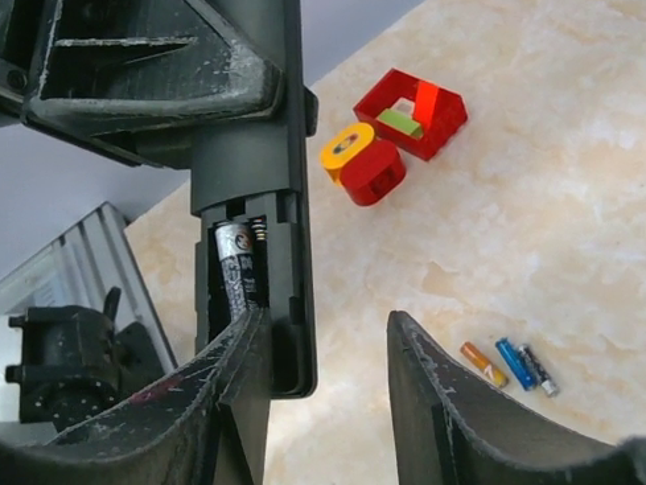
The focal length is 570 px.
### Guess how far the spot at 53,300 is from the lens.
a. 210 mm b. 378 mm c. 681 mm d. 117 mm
c

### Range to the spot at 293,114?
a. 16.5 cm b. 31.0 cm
a

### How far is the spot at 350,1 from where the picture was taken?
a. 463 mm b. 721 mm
b

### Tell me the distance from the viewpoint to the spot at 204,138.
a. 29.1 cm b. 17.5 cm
b

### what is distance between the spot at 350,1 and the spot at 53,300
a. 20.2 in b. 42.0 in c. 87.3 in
a

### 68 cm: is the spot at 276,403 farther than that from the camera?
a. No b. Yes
a

